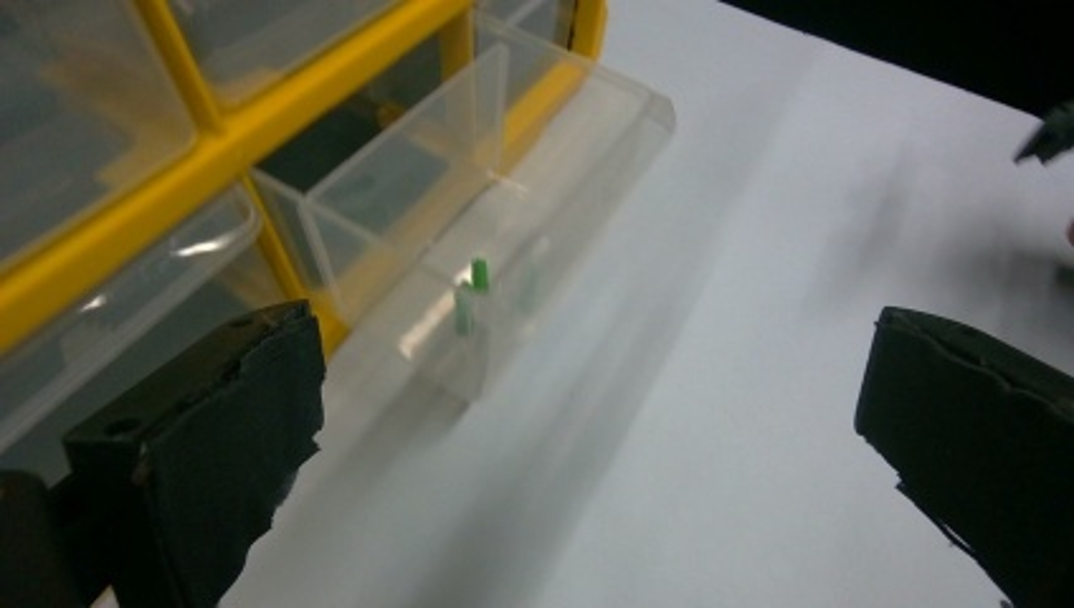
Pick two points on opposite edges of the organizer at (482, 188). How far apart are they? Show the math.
Physical size ≈ 13.6 cm
Edges: (346, 320), (541, 42)
Size in the image = √((541 − 346)² + (320 − 42)²) = 340 px
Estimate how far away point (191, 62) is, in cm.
13.5
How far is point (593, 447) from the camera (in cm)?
23.8
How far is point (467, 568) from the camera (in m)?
0.21
